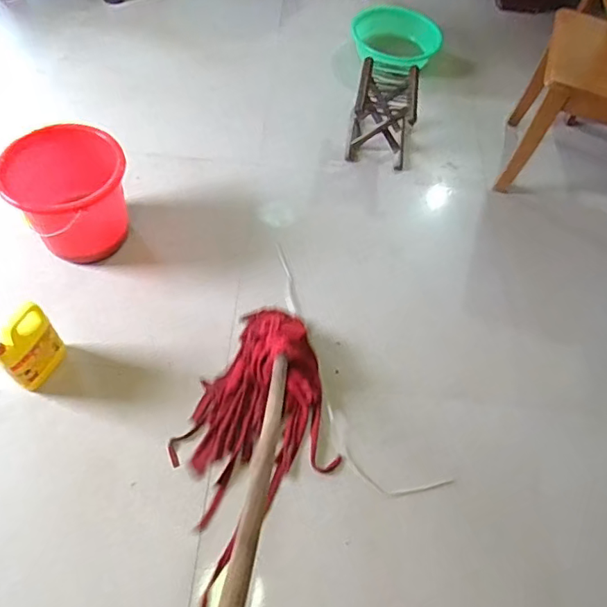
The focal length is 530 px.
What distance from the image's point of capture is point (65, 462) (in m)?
1.20

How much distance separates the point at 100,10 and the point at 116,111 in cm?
46.4

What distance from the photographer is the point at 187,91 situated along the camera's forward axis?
2.15m

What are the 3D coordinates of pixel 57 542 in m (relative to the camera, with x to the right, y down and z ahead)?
(-0.527, 0.512, 1.114)

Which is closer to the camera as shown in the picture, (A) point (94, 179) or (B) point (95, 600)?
(B) point (95, 600)

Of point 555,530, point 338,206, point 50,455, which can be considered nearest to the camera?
point 50,455

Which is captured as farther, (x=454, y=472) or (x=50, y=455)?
(x=454, y=472)

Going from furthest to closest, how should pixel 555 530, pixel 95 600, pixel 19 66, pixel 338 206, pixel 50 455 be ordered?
1. pixel 19 66
2. pixel 338 206
3. pixel 555 530
4. pixel 50 455
5. pixel 95 600

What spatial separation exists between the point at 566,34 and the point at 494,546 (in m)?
1.44

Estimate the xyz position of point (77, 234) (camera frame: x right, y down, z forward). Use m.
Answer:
(-0.607, -0.186, 1.406)

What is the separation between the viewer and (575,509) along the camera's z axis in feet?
4.37

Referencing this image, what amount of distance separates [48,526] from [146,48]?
1906 millimetres

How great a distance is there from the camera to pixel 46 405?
4.141 feet

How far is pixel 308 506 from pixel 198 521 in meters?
0.25

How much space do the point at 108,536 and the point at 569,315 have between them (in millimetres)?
1528

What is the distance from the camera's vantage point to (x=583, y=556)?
130.2 cm

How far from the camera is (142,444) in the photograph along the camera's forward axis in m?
1.24

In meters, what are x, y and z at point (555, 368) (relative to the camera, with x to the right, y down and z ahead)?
(0.655, 0.170, 1.373)

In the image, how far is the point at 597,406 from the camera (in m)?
1.32

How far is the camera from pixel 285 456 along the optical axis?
1225mm

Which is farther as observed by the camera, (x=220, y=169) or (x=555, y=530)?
(x=220, y=169)

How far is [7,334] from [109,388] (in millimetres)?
276

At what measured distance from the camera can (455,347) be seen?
1.53m
